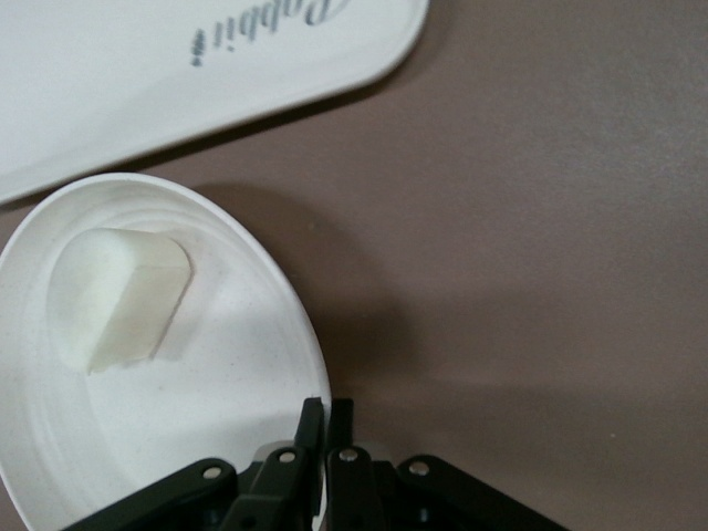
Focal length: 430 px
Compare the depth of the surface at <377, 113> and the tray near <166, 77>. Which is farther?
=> The tray near <166, 77>.
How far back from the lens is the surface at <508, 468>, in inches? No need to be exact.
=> 7 in.
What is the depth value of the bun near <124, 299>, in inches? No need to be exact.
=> 7 in.
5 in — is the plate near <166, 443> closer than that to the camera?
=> No.
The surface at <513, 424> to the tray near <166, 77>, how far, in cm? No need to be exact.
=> 22 cm.
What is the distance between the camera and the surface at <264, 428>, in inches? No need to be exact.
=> 8 in.
